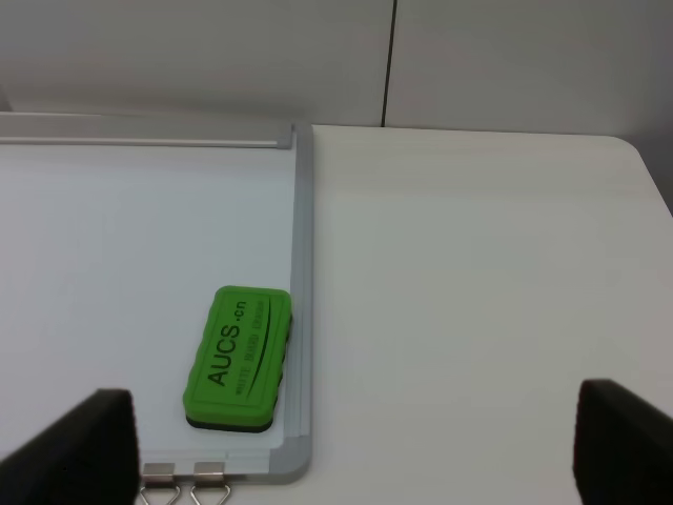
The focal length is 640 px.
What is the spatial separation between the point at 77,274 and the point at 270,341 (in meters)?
0.180

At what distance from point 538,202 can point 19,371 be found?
0.451 meters

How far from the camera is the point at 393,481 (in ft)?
1.327

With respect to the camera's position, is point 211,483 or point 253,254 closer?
point 211,483

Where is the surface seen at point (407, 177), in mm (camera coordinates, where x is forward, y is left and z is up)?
(616, -66, 74)

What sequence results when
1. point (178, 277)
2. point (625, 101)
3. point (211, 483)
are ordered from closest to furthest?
point (211, 483) → point (178, 277) → point (625, 101)

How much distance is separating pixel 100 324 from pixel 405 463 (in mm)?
244

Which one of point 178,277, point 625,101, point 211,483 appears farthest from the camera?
point 625,101

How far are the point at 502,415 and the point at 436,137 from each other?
0.324 metres

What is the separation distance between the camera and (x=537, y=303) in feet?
1.671

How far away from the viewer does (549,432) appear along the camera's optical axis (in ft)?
1.415

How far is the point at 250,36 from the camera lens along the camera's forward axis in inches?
24.83

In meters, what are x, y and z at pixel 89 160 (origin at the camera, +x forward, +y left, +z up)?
(0.613, 0.236, 0.089)

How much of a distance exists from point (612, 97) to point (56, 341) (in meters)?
0.574

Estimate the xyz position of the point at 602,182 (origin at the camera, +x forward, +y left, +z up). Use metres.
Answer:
(0.620, -0.252, 0.069)

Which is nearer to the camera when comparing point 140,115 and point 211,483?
point 211,483

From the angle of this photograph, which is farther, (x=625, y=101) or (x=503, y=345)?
(x=625, y=101)

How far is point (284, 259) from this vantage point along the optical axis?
0.532m

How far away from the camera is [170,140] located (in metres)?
0.638

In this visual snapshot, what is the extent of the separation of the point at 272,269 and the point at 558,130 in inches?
14.23

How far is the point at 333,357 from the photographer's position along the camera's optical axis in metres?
0.467

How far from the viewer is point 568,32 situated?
0.624m

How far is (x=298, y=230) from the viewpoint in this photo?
0.557 metres
